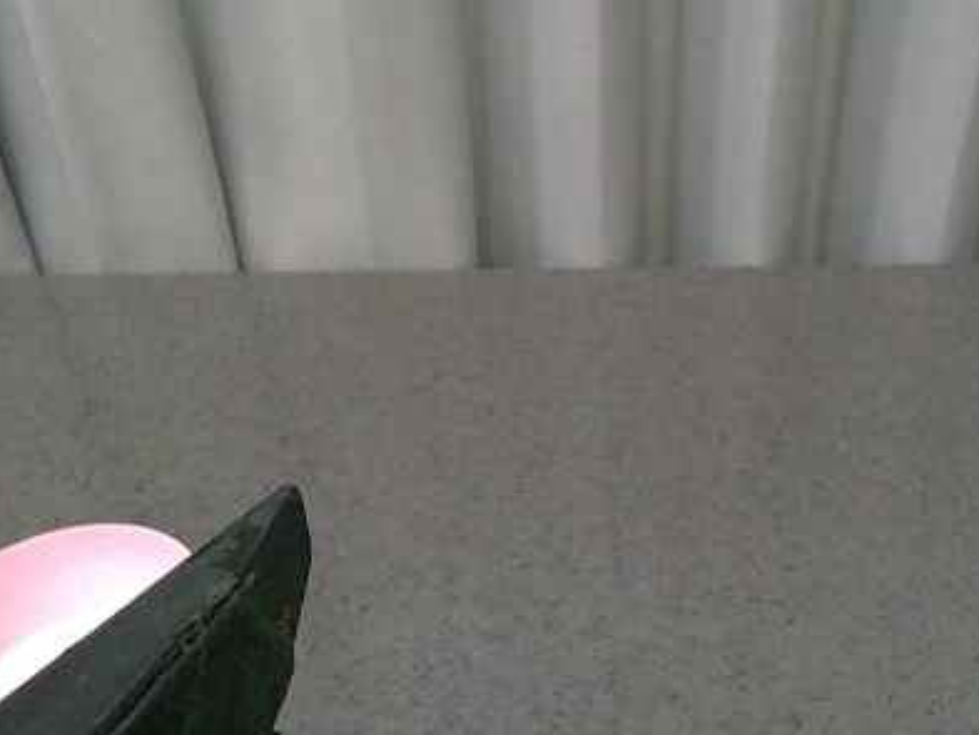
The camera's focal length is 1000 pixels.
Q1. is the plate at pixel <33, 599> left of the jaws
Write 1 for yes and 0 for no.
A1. 1

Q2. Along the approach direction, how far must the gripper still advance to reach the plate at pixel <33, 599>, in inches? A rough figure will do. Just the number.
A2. 9

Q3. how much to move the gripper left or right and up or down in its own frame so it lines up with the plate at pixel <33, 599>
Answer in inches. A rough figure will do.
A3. left 10, down 10

